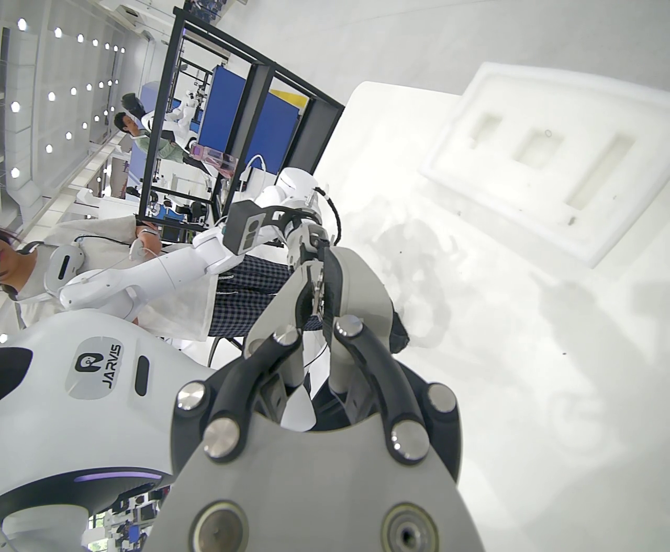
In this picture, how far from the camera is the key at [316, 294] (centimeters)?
11 cm
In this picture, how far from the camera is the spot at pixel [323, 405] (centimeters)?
104 cm
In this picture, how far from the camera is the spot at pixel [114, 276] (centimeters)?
51 cm
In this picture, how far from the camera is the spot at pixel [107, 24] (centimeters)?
418 cm
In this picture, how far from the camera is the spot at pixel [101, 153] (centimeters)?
481 cm
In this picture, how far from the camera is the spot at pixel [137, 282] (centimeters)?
53 cm
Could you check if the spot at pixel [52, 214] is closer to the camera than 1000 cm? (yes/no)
yes
